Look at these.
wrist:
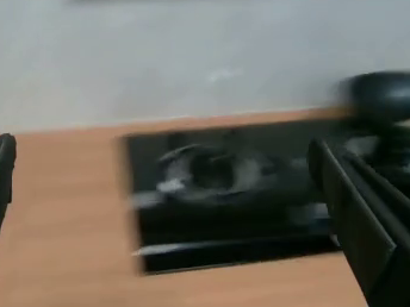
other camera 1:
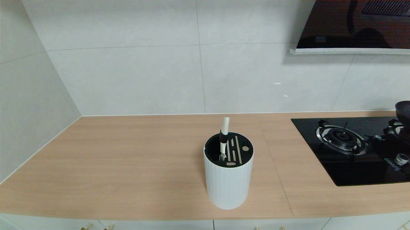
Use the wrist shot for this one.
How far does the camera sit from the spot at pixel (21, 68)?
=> 83.3 centimetres
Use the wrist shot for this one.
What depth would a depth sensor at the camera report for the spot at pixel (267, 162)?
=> 79.3 centimetres
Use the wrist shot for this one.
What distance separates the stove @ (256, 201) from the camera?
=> 69.9 centimetres
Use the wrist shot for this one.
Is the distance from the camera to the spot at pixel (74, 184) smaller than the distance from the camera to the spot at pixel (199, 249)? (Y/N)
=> N
